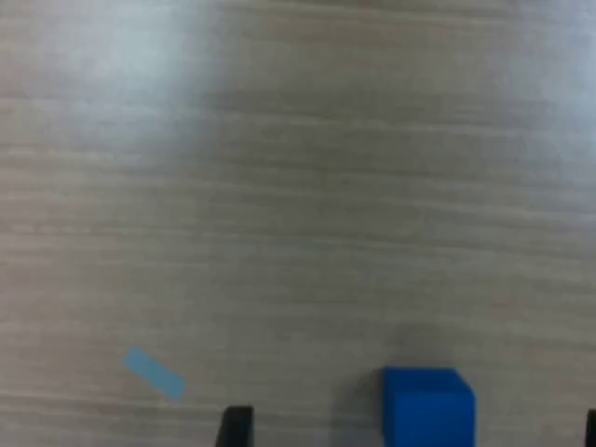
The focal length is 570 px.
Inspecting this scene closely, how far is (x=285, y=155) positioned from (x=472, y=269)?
0.247ft

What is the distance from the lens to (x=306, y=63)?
191mm

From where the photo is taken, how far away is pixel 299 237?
0.20 metres

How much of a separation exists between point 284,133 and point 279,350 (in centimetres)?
7.5

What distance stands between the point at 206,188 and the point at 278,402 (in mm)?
79

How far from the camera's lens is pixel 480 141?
193 millimetres

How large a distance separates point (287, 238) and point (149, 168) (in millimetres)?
53

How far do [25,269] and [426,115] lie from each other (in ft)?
0.48

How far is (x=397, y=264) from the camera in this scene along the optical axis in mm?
197

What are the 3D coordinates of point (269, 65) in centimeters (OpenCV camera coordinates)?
(-0.9, -5.3, 19.1)

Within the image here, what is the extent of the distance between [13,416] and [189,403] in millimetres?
61

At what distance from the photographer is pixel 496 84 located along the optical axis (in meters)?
0.19

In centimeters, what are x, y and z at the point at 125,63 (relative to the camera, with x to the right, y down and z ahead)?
(-5.7, -5.4, 19.1)

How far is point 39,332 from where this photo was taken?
19.8 centimetres

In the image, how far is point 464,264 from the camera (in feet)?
0.65

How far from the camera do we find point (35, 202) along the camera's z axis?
0.20 meters

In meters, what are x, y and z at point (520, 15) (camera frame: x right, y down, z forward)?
(0.074, -0.069, 0.190)

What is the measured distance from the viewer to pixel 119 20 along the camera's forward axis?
0.623 feet
